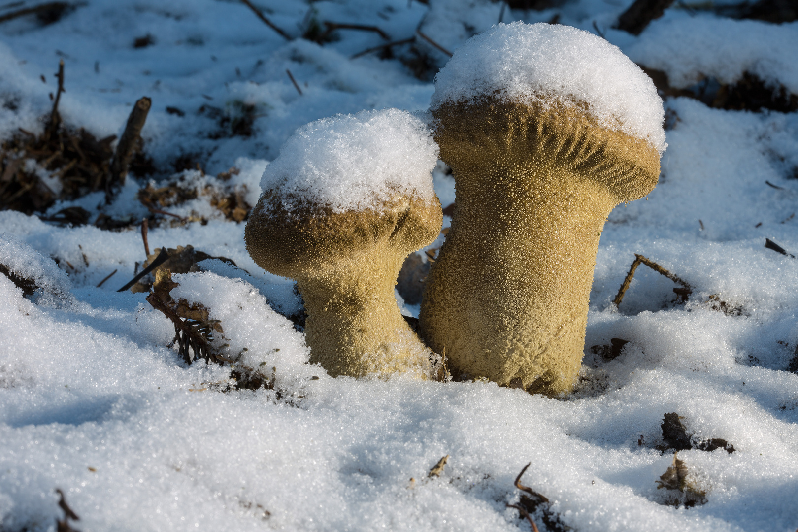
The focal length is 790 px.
Query: Quick question, how long is the clump of dirt located at (687, 439)?
Result: 2.0 cm
Query: check: width of the broken stick located at (128, 143) < 2 cm? Yes or no?
Result: Yes
Query: Can u tell how long the large puffball mushroom located at (531, 194) is
Result: 9.8 cm
Query: Which of the broken stick located at (128, 143) or the clump of dirt located at (687, 439) is the shorter distance from the camera?
Result: The clump of dirt
